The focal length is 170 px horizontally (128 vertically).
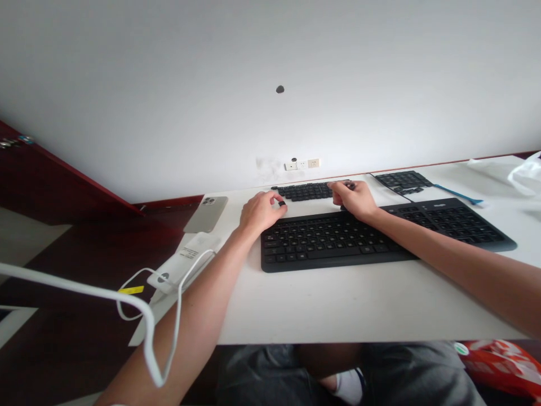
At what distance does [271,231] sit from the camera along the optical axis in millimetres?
383

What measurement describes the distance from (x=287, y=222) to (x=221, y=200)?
0.799ft

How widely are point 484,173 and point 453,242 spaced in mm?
337

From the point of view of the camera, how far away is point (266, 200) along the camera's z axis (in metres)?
0.374

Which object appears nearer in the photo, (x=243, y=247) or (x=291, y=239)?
(x=243, y=247)

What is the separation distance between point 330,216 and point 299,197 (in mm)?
115

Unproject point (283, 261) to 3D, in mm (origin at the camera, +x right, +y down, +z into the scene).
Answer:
(24, 144, 326)

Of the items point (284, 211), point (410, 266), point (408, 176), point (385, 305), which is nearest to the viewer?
point (385, 305)

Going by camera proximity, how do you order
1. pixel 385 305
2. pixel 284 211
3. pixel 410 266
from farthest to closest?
pixel 284 211
pixel 410 266
pixel 385 305

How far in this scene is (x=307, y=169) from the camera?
135.3 cm

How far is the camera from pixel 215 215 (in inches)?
19.21

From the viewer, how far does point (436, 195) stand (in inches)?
14.79

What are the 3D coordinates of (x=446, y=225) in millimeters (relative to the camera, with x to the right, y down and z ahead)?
(331, 57, 314)

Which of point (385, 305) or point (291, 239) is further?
point (291, 239)

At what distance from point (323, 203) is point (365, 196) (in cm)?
12.8

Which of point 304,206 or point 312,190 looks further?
point 312,190

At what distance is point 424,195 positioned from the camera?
0.386 m

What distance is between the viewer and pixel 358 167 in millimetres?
1321

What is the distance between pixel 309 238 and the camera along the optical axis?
1.165ft

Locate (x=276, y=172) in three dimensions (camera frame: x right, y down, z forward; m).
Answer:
(0.051, -0.326, 1.417)

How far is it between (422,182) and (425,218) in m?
0.158

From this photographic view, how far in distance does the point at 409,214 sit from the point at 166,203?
2.120 metres

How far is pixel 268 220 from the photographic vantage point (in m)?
0.355
